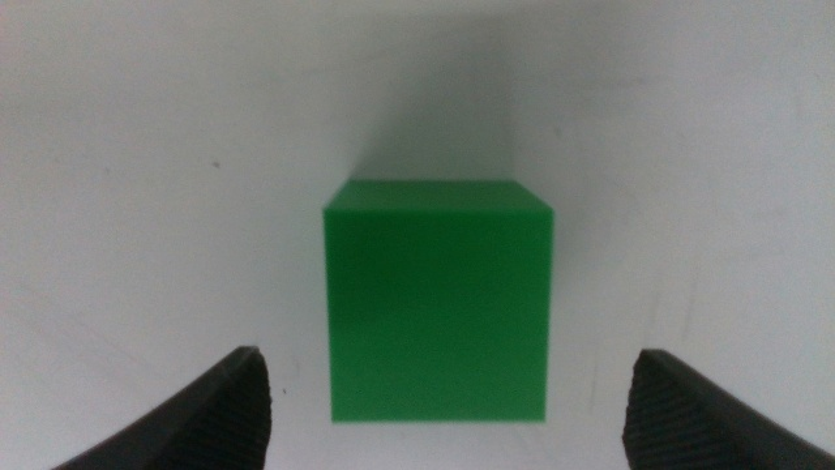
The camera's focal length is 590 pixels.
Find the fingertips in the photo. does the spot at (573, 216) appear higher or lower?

higher

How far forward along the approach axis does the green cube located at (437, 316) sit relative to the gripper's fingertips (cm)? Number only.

2.5

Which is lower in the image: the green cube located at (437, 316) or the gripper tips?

the gripper tips

